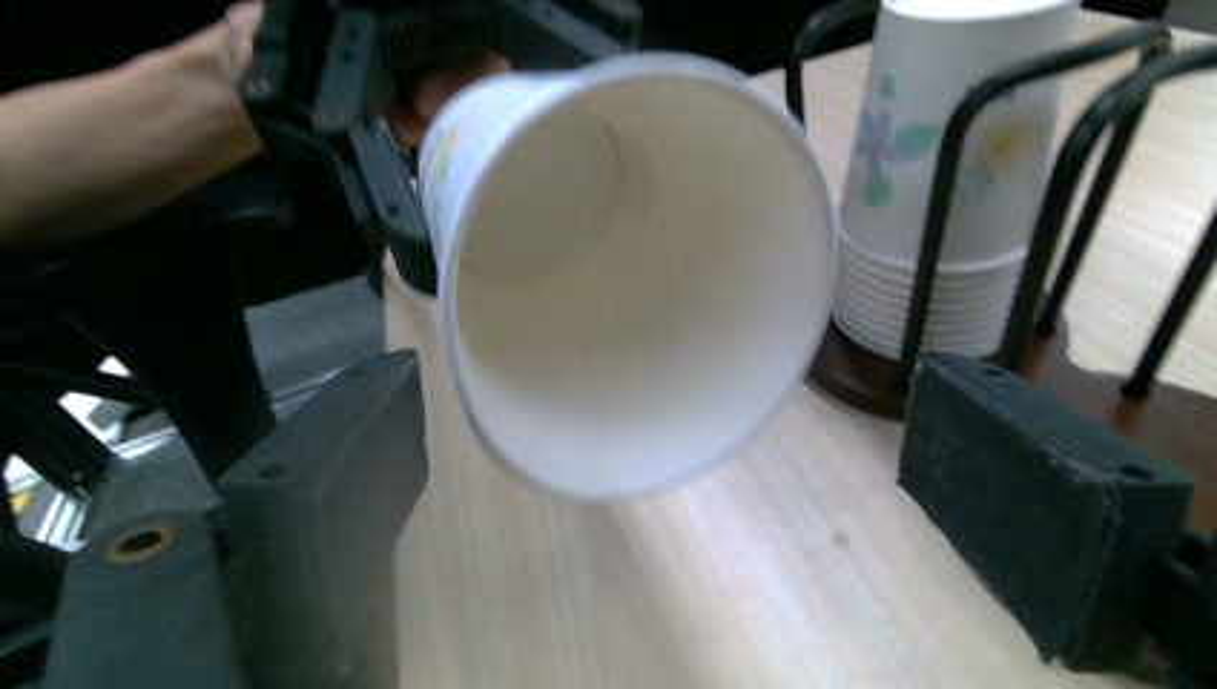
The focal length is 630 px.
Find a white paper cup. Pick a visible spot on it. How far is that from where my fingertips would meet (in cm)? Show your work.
Where the fingertips would meet: pixel (656, 380), depth ≈ 11.2 cm
White paper cup: pixel (627, 205), depth ≈ 16.1 cm
Forward = object depth - fingertip depth = 16.1 - 11.2 = 4.9 cm
Right of the fingertips ≈ -0.4 cm
Down from the fingertips ≈ -4.2 cm
Straight-line distance = √(forward² + right² + down²) = √(4.9² + (-0.4)² + (-4.2)²) = 6.5 cm
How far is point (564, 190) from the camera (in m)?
0.159
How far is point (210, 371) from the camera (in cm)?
44.4
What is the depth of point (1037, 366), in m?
0.232
